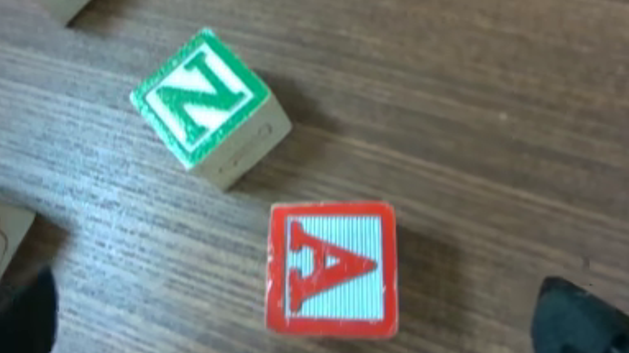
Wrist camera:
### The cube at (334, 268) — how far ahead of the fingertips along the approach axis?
23 mm along the approach axis.

